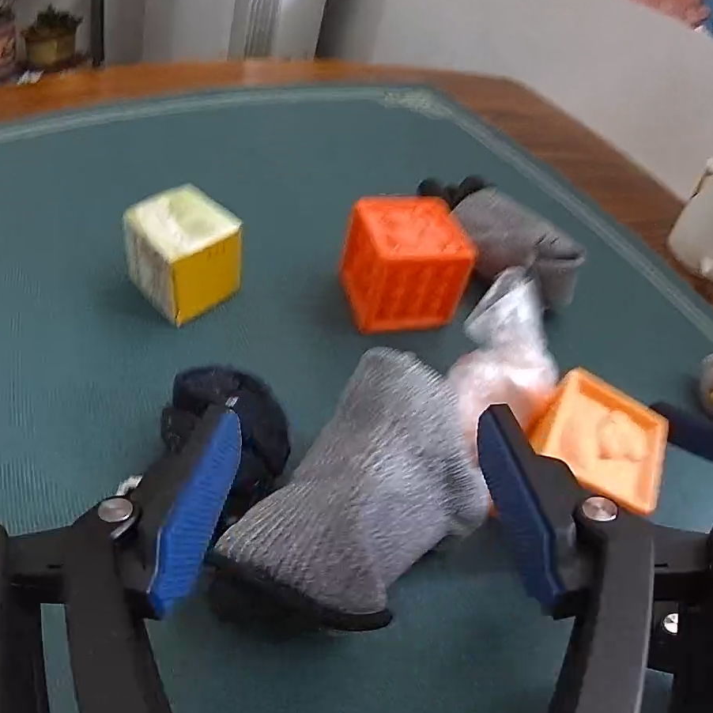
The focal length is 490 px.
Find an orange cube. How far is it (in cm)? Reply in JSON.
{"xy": [405, 270], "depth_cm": 23.7}
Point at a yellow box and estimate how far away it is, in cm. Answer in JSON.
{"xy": [182, 239], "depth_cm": 22.3}
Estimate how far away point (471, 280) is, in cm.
31.2
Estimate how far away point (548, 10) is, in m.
0.686
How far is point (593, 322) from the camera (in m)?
0.306
